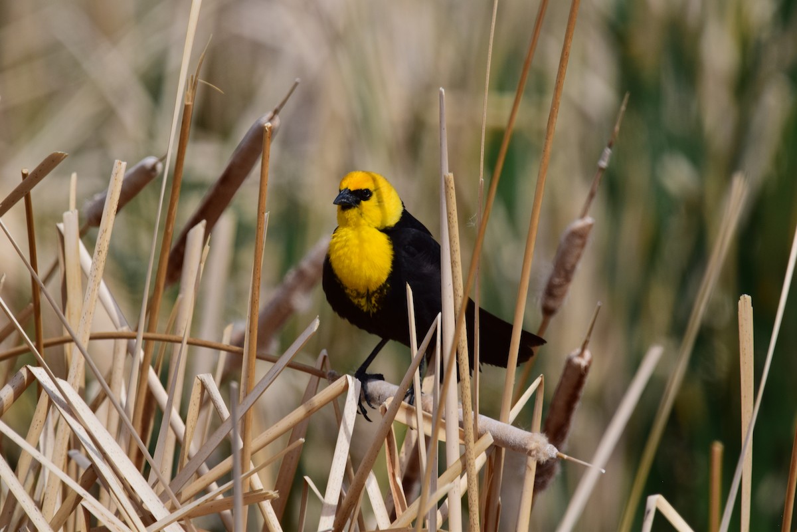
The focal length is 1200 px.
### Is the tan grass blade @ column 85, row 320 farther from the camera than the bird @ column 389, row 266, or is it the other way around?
The bird

